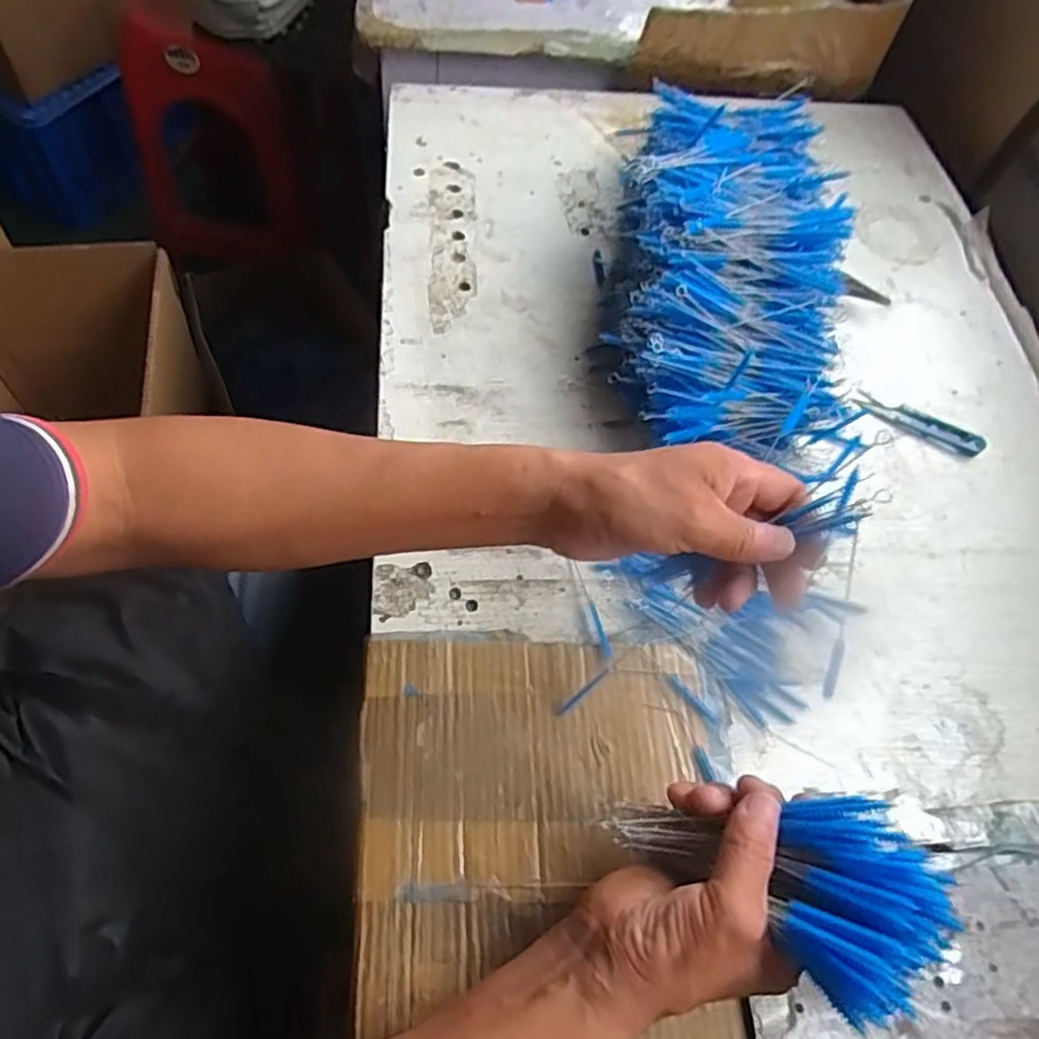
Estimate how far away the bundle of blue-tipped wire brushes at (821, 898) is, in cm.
35.0
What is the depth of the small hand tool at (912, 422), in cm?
57.8
